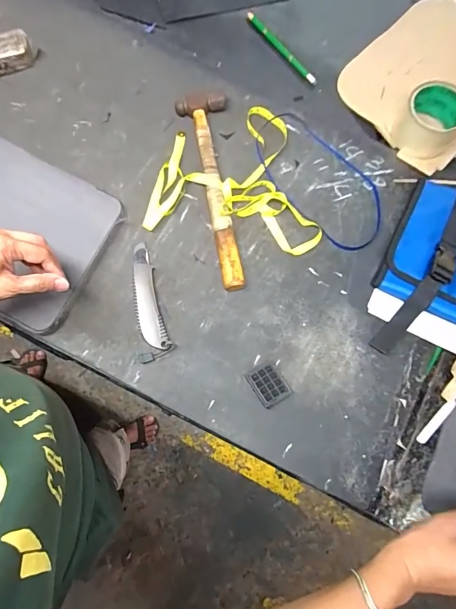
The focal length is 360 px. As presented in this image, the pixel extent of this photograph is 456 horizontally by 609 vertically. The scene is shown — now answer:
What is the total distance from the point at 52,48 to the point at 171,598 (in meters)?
1.580

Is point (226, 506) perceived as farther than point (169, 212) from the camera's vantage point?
Yes

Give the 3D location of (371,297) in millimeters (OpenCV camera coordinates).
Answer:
(202, -3, 546)

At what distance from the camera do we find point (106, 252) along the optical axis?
53.5 centimetres

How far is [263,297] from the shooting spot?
1.770 feet

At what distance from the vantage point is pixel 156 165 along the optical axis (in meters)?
0.573

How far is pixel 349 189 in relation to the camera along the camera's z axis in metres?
0.601

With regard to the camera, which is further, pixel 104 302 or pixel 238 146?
pixel 238 146

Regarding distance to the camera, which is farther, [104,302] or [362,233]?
[362,233]

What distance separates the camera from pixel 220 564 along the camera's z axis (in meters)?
1.216

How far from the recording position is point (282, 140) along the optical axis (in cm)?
60.4

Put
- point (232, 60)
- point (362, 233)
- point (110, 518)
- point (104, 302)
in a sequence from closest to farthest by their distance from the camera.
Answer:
point (110, 518)
point (104, 302)
point (362, 233)
point (232, 60)

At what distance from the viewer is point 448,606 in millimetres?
1260

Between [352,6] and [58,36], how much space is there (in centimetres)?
50.3

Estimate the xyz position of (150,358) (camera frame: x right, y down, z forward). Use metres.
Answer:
(-0.110, 0.079, 0.494)

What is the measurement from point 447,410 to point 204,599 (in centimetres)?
116.3

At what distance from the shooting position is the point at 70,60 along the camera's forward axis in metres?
0.619

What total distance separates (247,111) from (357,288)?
31.9cm

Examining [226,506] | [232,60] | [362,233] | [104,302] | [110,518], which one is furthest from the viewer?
[226,506]

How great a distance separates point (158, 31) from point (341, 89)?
0.314 m

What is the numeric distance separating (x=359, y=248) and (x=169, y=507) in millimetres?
1113

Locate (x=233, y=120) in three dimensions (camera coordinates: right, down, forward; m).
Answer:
(0.004, -0.274, 0.611)

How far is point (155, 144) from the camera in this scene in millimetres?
584
